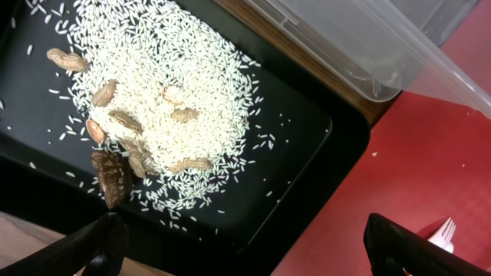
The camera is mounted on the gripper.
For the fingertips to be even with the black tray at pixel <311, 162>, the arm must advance 4.9 inches.
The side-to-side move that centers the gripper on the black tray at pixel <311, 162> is 2.4 inches right.
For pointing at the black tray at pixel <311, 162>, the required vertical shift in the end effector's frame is down.
